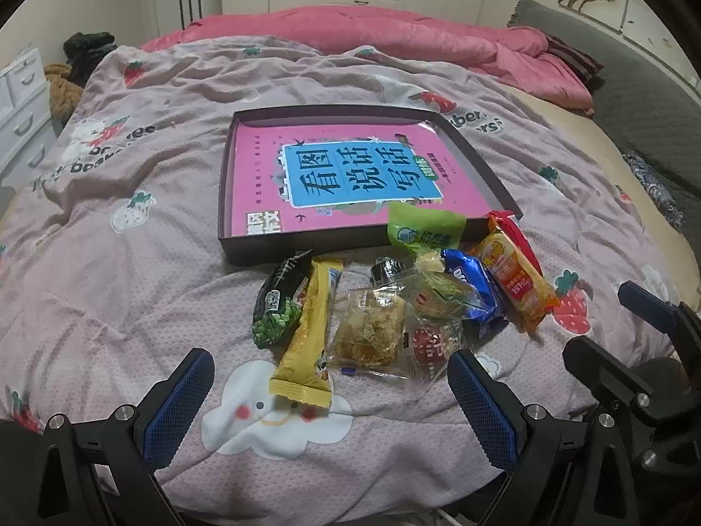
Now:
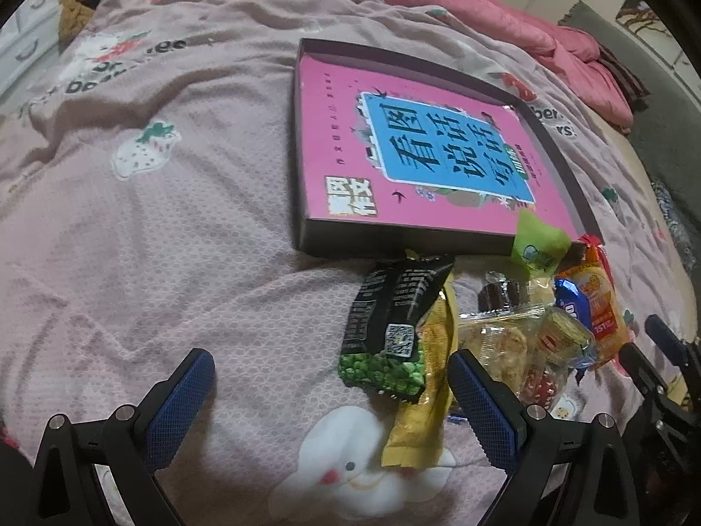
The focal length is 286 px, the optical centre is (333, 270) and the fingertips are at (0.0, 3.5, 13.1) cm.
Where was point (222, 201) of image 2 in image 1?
[179, 238]
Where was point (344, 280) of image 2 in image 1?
[256, 278]
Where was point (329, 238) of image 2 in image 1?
[242, 251]
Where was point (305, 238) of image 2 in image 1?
[226, 254]
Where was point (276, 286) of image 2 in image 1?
[210, 285]
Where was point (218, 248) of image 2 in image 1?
[176, 266]
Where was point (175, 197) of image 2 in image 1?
[150, 239]
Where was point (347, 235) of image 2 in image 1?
[254, 248]
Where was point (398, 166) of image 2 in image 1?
[303, 196]
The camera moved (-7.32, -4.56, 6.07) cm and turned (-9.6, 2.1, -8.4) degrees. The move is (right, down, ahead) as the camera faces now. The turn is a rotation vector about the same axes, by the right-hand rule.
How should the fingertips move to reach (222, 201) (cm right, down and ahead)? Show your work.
Same point in image 1: (179, 238)
Lens distortion: too large to triangulate
Depth ≈ 15.2 cm
Right of the camera ≈ -6.4 cm
Down from the camera ≈ -3.9 cm
Offset = (right, down, depth) - fingertips = (-6.4, -3.9, 15.2) - (0.0, 3.5, 13.1) = (-6.4, -7.4, 2.1) cm
Would closing now pinch that exact spot? no
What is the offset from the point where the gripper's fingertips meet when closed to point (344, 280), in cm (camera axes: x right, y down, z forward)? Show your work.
Same point in image 1: (256, 278)
Lens distortion: small
Corrected for the turn = (256, 278) rotated by (9.6, -2.1, 8.4) degrees = (247, 217)
Parallax in x = 247 - 344 = -97 px
Pixels from centre = 247 - 333 = -86 px
Depth = (focal length × move right - pixels from centre × move ahead) / parallax = (286 × (-7.32) - (-86) × 6.07) / (-97) = (-2093.52 - (-522.02)) / (-97) = -1571.5 / (-97) = 16.2 cm
Right of the camera = (x - centre x) × depth / focal length = (344 - 333) × 16.2 / 286 = 0.6 cm
Down from the camera = (y - centre y) × depth / focal length = (280 - 270) × 16.2 / 286 = 0.6 cm
Offset = (right, down, depth) - fingertips = (0.6, 0.6, 16.2) - (0.0, 3.5, 13.1) = (0.6, -2.9, 3.1) cm
Would closing now pinch that exact spot? no
